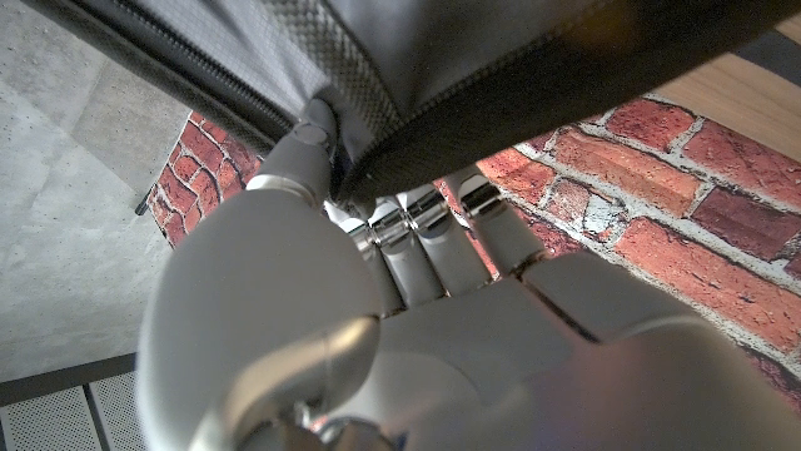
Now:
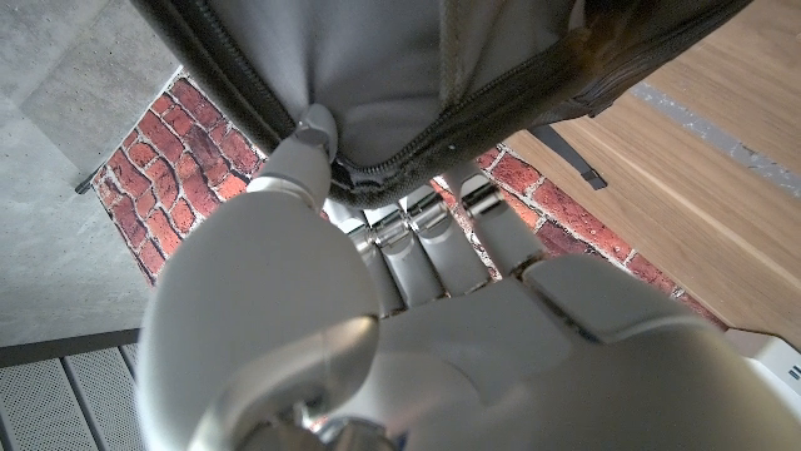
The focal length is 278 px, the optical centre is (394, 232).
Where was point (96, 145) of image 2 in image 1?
[146, 165]
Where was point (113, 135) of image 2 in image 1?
[160, 153]
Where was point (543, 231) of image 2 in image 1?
[710, 203]
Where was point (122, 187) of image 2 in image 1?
[171, 204]
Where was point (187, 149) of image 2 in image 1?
[226, 156]
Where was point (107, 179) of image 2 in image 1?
[158, 198]
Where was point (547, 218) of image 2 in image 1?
[716, 183]
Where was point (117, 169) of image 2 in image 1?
[166, 187]
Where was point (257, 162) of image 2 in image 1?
hidden
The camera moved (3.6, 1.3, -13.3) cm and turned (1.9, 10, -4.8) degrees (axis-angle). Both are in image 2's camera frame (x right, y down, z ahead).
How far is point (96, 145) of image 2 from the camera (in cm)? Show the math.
Same point in image 1: (146, 165)
Lens distortion: small
Corrected for the turn = (146, 165) rotated by (-1.9, -10, 4.8) degrees = (53, 136)
Disparity in x = 53 - 96 = -43 px
Pixels from centre = 53 - 394 = -341 px
Depth = (focal length * move right - pixels from centre * move ahead) / disparity = (278 * 3.6 - (-341) * (-13.3)) / (-43) = (1000.8 - 4535.3) / (-43) = -3534.5 / (-43) = 82.2 cm
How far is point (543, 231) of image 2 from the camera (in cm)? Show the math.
Same point in image 1: (710, 203)
Lens distortion: small
Corrected for the turn = (710, 203) rotated by (-1.9, -10, 4.8) degrees = (617, 237)
Disparity in x = 617 - 543 = 74 px
Pixels from centre = 617 - 394 = 223 px
Depth = (focal length * move right - pixels from centre * move ahead) / disparity = (278 * 3.6 - 223 * (-13.3)) / 74 = (1000.8 - (-2965.9)) / 74 = 3966.7 / 74 = 53.6 cm
